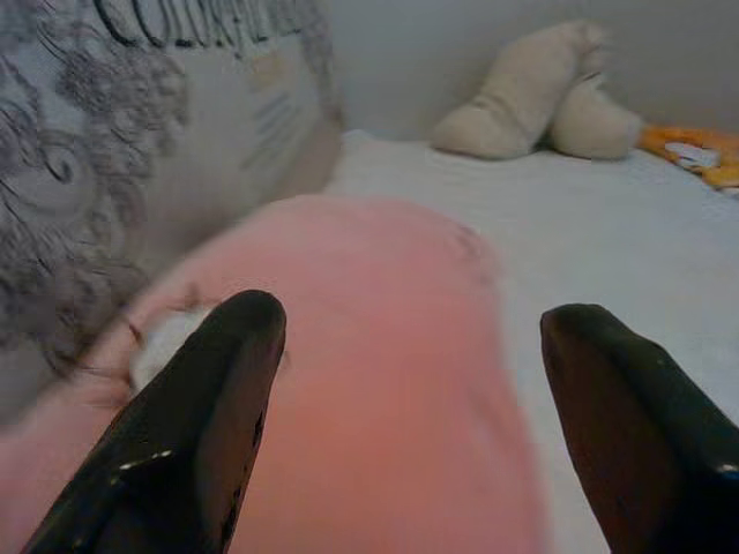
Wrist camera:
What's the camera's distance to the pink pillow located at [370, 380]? 21.2 centimetres
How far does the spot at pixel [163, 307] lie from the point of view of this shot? 22.4 centimetres
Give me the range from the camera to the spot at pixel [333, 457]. 18.1 centimetres
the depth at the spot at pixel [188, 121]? 40.4 centimetres
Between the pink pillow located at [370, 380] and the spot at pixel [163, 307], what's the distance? 10.5 centimetres
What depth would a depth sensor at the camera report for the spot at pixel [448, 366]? 23.7 centimetres
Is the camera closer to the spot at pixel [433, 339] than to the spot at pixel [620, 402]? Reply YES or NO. NO
